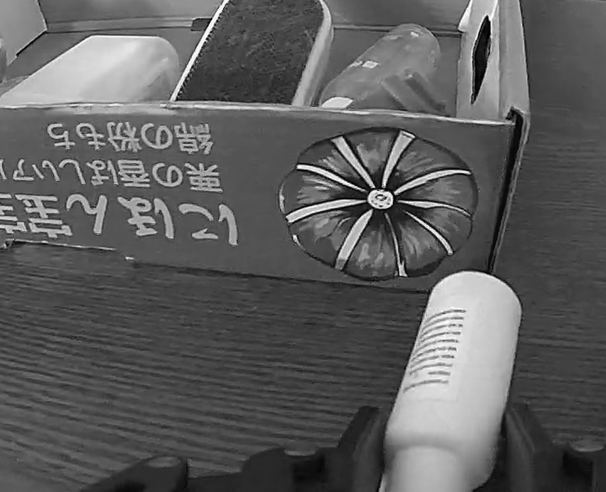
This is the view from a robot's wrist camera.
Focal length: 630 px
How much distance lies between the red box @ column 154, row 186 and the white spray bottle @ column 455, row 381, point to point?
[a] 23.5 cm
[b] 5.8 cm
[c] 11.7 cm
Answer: c
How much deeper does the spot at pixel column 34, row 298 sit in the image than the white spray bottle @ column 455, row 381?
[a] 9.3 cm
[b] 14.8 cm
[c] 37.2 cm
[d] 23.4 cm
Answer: a
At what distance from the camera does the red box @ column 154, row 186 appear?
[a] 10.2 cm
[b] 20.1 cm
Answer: b
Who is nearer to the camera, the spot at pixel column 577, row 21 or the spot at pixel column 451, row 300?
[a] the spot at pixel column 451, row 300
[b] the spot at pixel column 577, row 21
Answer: a
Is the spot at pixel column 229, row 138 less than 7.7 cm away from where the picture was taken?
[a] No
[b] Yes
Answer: a
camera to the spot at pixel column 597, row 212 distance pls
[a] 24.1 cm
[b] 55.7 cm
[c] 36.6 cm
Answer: a
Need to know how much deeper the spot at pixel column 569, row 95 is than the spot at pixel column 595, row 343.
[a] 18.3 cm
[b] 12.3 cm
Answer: b
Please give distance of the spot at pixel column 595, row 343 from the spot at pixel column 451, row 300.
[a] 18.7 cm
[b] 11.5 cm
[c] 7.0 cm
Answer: c
